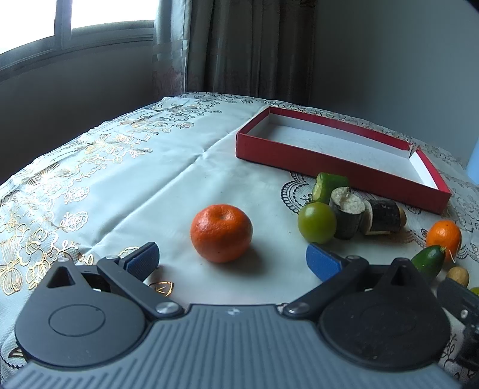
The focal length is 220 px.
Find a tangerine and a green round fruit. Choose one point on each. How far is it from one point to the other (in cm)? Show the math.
Tangerine: at (221, 230), depth: about 14.7 cm
Green round fruit: at (316, 219), depth: about 16.5 cm
Offset across the image: about 7.3 cm
Depth offset = 16.5 - 14.7 = 1.8 cm
Total distance = sqrt(offset across the image^2 + depth offset^2) = sqrt(7.3^2 + 1.8^2) = 7.5 cm
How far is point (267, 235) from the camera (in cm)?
18.3
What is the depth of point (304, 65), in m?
1.118
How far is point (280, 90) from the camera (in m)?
1.123
